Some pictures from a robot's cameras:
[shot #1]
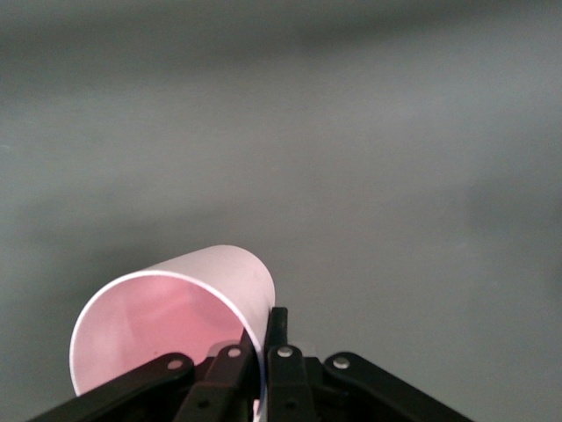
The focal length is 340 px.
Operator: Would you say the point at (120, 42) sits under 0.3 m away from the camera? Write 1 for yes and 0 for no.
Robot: 0
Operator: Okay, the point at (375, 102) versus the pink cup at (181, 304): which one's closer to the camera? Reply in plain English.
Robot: Between the point at (375, 102) and the pink cup at (181, 304), the one more in the foreground is the pink cup at (181, 304).
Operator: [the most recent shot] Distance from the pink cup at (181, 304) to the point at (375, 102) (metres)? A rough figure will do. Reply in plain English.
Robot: Going straight from the point at (375, 102) to the pink cup at (181, 304) covers 0.38 m.
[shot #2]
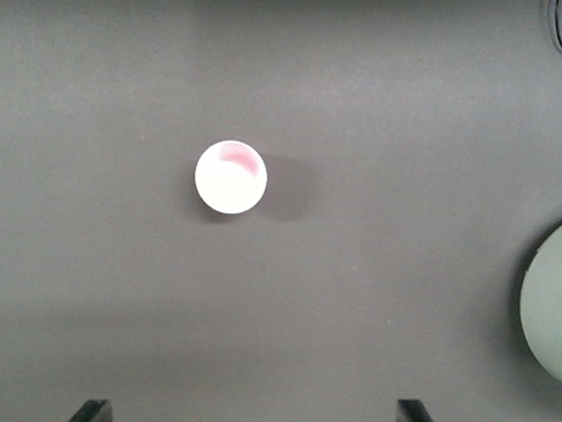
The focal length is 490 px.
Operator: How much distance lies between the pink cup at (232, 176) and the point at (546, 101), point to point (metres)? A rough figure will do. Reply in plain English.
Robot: The distance of the pink cup at (232, 176) from the point at (546, 101) is about 0.39 m.
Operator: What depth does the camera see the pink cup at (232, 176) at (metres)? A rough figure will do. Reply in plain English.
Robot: The camera is separated from the pink cup at (232, 176) by 0.58 m.
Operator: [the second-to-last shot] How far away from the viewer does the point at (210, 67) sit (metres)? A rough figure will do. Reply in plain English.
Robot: From where the picture was taken, the point at (210, 67) is about 0.45 m away.
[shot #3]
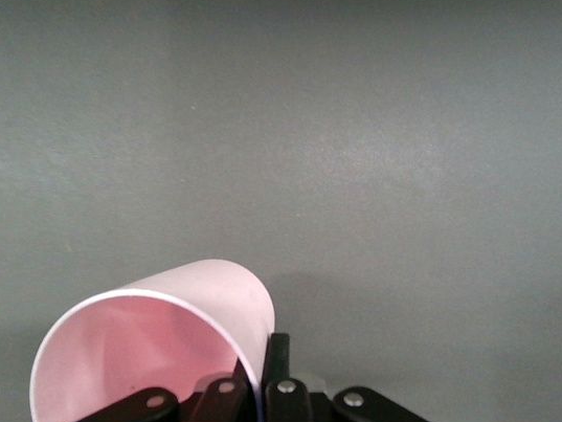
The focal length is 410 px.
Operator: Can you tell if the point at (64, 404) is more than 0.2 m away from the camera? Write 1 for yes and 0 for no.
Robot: 0
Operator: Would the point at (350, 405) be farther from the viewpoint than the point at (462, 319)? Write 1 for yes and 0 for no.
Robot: 0
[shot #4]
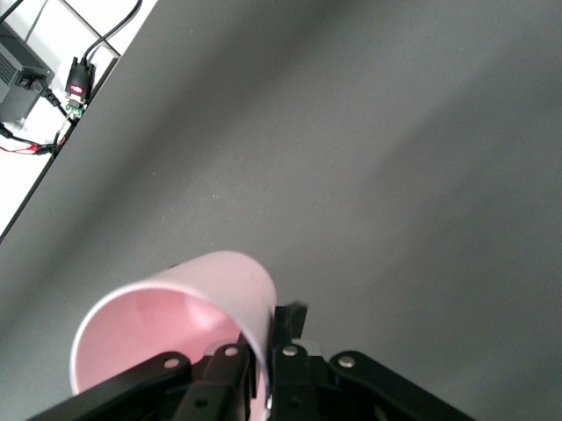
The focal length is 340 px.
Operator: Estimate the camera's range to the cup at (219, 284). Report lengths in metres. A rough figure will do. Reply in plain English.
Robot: The cup at (219, 284) is at a depth of 0.16 m.
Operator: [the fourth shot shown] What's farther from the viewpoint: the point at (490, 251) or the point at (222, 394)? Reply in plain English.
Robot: Comparing how far the point at (490, 251) and the point at (222, 394) are from the camera, the farther is the point at (490, 251).
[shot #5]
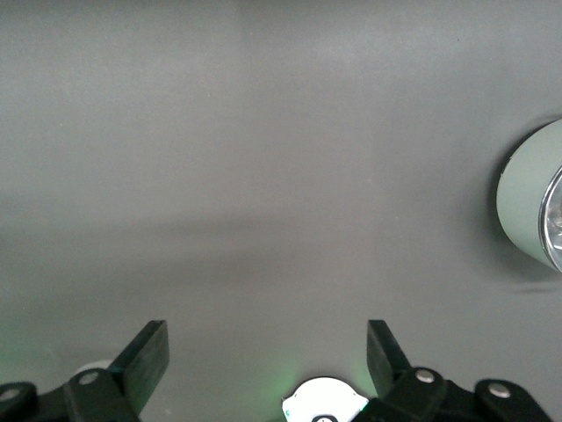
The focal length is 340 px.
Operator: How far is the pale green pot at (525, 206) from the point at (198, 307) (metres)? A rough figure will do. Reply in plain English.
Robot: Between the pale green pot at (525, 206) and the point at (198, 307), the distance is 0.59 m.
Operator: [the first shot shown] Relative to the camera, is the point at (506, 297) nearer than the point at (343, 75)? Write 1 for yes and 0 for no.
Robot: 0
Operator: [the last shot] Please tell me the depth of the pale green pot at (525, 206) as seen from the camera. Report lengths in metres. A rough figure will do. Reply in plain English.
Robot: The camera is separated from the pale green pot at (525, 206) by 0.50 m.
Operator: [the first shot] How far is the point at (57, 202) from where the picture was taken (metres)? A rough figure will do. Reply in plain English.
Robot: The distance between the lens and the point at (57, 202) is 0.50 m.
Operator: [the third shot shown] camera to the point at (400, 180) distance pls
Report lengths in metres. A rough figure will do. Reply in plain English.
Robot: The range from the camera to the point at (400, 180) is 0.26 m.
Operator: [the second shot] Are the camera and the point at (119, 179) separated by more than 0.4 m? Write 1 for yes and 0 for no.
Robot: 1
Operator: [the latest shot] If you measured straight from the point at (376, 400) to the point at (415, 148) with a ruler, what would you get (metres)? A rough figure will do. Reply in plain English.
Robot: The direct distance between the point at (376, 400) and the point at (415, 148) works out to 0.54 m.
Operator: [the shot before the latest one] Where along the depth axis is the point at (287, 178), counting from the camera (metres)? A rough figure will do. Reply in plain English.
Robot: The camera is separated from the point at (287, 178) by 0.49 m.
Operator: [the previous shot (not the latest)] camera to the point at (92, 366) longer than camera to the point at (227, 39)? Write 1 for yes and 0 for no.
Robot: 0
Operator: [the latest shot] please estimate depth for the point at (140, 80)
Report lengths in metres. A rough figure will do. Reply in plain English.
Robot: The range from the camera to the point at (140, 80) is 0.56 m.
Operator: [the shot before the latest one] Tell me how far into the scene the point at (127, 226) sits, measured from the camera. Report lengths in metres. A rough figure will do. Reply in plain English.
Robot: The distance from the camera to the point at (127, 226) is 0.56 m.
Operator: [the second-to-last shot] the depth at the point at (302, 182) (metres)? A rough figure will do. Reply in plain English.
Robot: The point at (302, 182) appears at a camera distance of 0.49 m.
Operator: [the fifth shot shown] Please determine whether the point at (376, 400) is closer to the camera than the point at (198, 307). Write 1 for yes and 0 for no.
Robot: 1
